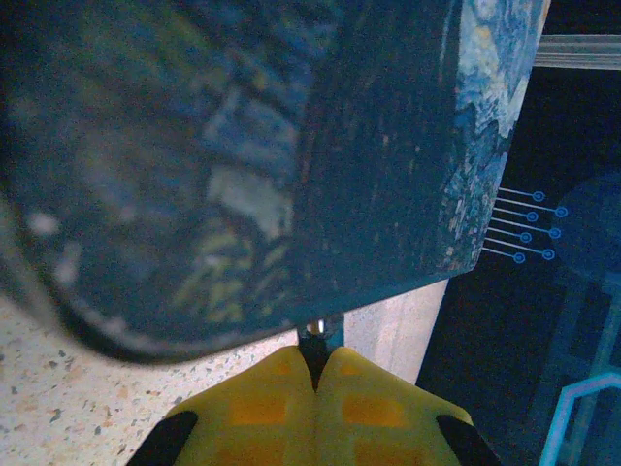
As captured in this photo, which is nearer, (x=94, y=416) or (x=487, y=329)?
(x=94, y=416)

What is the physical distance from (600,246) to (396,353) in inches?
15.99

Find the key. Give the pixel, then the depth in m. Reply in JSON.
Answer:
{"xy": [314, 340], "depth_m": 0.085}

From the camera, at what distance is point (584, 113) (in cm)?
62.7

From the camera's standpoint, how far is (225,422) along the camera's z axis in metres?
0.060

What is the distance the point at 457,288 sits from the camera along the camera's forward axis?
669 millimetres

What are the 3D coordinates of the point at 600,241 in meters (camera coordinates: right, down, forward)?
(0.456, 0.014, 0.588)

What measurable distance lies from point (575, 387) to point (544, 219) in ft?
0.868

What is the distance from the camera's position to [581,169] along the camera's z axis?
24.24 inches

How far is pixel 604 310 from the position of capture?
0.570 meters

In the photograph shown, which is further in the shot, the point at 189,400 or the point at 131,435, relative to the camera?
the point at 131,435

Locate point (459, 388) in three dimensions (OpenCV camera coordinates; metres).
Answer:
(0.254, 0.267, 0.640)

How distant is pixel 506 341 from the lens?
24.47 inches

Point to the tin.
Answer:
(243,166)

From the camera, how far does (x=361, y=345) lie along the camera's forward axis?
0.311 metres

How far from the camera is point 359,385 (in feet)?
0.236

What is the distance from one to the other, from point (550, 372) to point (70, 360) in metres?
0.685

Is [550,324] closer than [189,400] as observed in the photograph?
No

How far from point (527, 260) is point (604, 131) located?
242 mm
